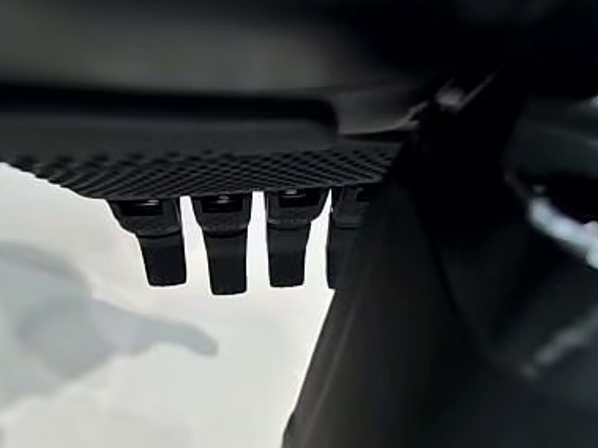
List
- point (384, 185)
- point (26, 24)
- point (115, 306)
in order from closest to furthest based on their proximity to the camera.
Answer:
1. point (26, 24)
2. point (384, 185)
3. point (115, 306)

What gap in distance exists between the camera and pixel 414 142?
0.234ft

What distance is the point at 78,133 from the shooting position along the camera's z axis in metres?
0.068

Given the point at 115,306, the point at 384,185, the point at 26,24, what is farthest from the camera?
the point at 115,306

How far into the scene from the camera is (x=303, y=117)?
6.9 centimetres

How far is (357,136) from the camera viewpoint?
7.5cm

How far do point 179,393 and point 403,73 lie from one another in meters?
0.228

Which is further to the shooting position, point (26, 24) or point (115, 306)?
point (115, 306)

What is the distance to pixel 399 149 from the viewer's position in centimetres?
7.8

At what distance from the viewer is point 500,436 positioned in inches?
2.37

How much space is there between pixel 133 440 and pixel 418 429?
19.9 centimetres

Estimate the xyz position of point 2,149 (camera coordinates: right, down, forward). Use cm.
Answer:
(-4.7, -1.2, 7.1)

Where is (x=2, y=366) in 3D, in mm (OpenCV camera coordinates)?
(-124, 60, 189)

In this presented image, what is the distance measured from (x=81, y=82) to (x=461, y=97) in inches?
1.98

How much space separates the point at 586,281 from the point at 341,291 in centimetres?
4.1

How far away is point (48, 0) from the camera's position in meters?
0.051

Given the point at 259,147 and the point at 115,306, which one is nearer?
the point at 259,147

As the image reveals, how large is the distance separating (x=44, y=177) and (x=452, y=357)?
0.074m

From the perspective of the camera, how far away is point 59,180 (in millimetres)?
87

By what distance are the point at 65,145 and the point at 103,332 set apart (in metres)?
0.176

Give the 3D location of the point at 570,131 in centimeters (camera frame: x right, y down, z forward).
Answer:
(3.1, -1.1, 5.9)

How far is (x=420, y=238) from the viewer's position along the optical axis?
6.6cm

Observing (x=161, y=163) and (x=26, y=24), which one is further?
(x=161, y=163)
